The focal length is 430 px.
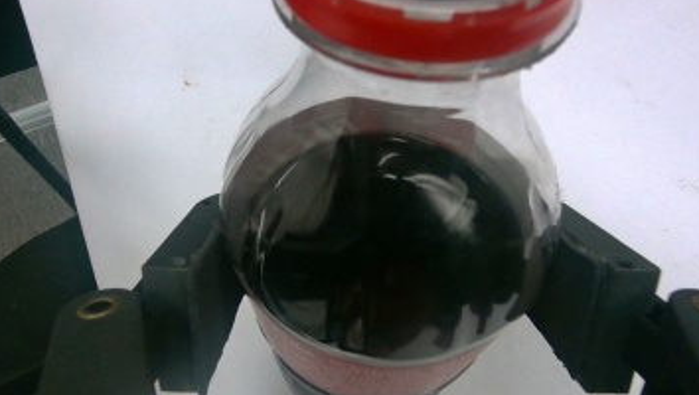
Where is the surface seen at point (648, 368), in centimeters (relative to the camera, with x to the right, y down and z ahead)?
(4.7, 2.7, 6.9)

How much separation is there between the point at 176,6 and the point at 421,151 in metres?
0.330

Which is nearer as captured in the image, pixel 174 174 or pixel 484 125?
pixel 484 125

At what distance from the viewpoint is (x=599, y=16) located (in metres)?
0.303

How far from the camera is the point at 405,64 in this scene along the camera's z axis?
0.162 ft

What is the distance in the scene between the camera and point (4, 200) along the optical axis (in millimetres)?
1011

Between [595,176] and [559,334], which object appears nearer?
[559,334]

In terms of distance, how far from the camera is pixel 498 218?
0.069 meters

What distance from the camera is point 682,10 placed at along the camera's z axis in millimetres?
303

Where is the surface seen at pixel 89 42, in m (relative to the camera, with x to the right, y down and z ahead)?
(-0.190, -0.114, 0.305)

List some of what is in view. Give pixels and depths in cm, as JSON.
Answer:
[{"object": "bottle", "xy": [384, 253], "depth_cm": 6.7}]

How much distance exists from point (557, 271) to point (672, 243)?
6.49 inches

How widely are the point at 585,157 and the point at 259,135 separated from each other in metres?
0.215

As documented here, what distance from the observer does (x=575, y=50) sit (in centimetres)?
28.3

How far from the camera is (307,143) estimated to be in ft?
0.218

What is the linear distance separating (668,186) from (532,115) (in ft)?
0.249

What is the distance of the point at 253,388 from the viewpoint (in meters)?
0.176

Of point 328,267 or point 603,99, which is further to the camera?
point 603,99
